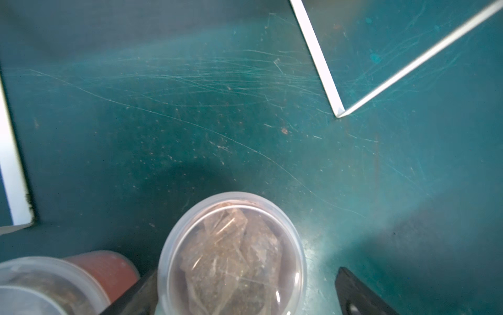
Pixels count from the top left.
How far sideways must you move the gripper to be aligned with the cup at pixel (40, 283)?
Something like 3.8 in left.
